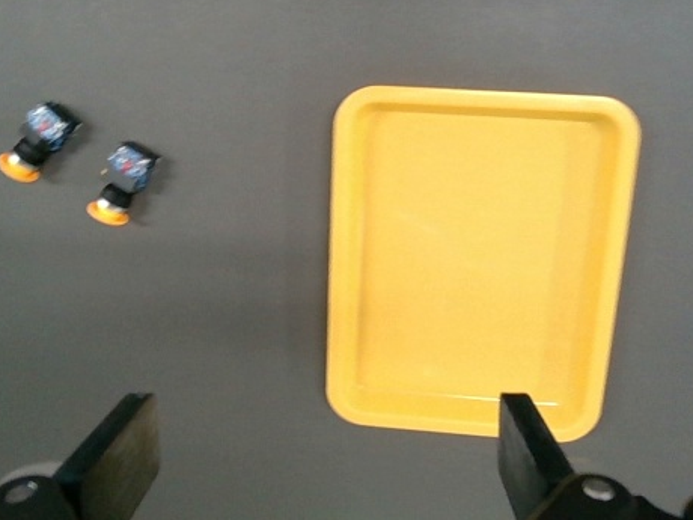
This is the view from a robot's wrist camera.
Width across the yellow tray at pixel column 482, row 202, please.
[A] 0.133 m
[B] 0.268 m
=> B
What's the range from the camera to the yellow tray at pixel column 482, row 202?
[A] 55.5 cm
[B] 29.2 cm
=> A
